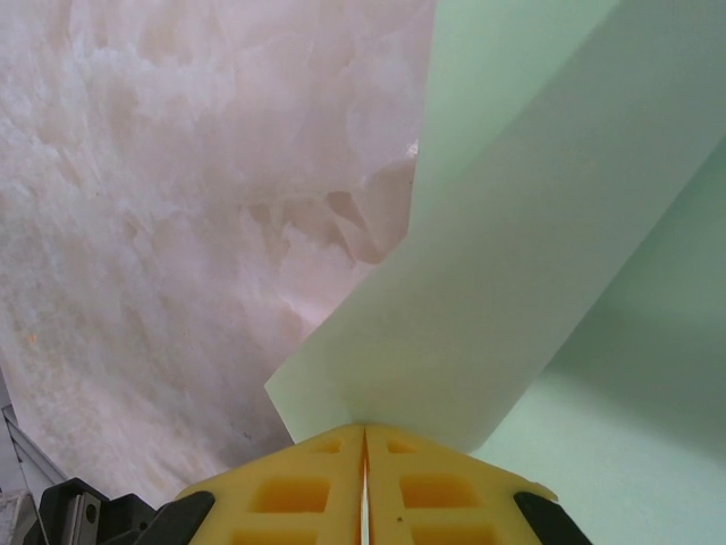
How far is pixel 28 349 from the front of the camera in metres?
0.377

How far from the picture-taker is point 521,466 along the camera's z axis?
112mm

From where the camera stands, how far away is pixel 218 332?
0.183 metres

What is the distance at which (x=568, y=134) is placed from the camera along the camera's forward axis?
85 mm

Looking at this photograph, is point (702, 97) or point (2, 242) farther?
point (2, 242)

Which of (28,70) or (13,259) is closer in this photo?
(28,70)

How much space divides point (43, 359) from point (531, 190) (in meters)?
0.404

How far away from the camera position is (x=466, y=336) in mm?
102

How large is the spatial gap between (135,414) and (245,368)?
0.133 m

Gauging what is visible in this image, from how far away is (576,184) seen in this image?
3.39 inches

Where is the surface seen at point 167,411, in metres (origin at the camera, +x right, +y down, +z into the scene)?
(-0.104, 0.071, 0.236)

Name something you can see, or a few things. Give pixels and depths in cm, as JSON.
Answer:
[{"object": "green paper", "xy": [533, 260], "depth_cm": 9.4}]

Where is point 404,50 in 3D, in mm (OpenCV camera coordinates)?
(9, -53, 103)

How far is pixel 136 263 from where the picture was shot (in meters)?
0.213

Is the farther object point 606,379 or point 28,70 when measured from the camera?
point 28,70

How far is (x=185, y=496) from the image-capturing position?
2.51 inches

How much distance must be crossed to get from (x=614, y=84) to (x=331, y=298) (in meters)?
0.090

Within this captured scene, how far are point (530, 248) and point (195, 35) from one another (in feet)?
0.415
